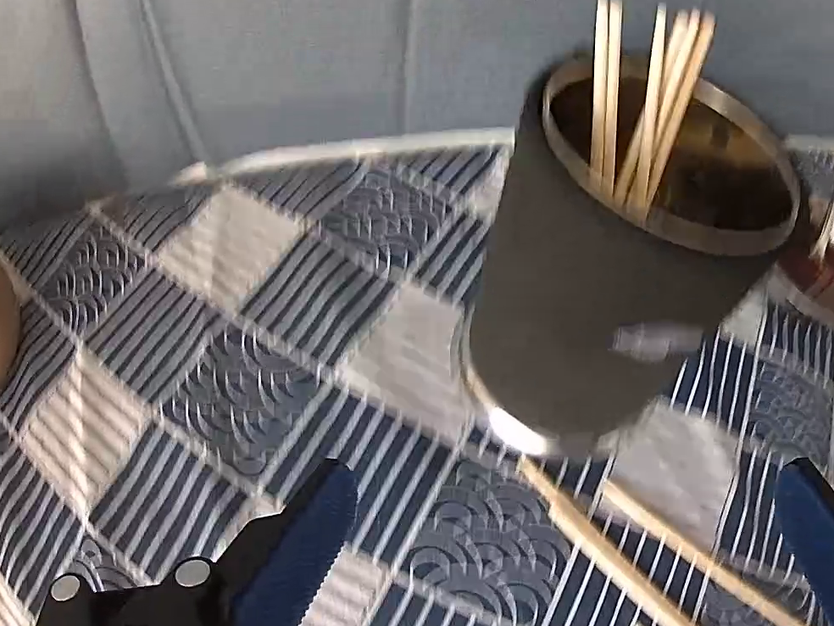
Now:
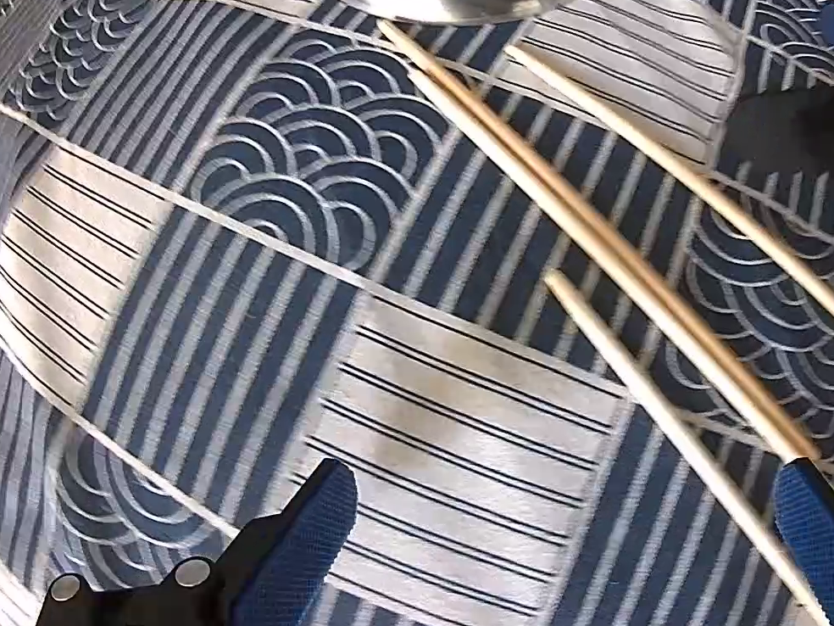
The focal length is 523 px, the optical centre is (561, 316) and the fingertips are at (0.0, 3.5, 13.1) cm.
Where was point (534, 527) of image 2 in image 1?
out of view
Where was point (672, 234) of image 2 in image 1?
[693, 598]
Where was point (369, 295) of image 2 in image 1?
out of view
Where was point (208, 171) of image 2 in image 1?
[416, 563]
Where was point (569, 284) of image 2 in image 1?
out of view
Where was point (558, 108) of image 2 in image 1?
[633, 525]
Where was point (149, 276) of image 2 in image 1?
out of view
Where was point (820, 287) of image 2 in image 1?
[775, 608]
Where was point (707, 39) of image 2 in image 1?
[717, 455]
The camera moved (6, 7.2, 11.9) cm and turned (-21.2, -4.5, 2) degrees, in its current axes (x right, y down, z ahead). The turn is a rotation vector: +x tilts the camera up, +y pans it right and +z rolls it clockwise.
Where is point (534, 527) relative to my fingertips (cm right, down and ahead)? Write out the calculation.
Same point in image 1: out of view, so can't triangulate
Estimated depth ≈ 12.2 cm
Right of the camera ≈ -0.7 cm
Down from the camera ≈ 5.2 cm
Offset = (right, down, depth) - fingertips = (-0.7, 5.2, 12.2) - (0.0, 3.5, 13.1) = (-0.7, 1.7, -0.9) cm
If I closed now, would that point be between the fingertips? maybe
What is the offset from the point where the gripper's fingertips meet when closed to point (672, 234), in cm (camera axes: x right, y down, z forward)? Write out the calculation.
Same point in image 1: (693, 598)
Lens distortion: too large to triangulate
Estimated depth ≈ 14.7 cm
Right of the camera = (x - centre x) * depth / focal length = (672 - 561) * 14.7 / 523 = 3.1 cm
Down from the camera = (y - centre y) * depth / focal length = (234 - 316) * 14.7 / 523 = -2.3 cm
Offset = (right, down, depth) - fingertips = (3.1, -2.3, 14.7) - (0.0, 3.5, 13.1) = (3.1, -5.8, 1.6) cm
If I closed now, would that point be between the fingertips? no
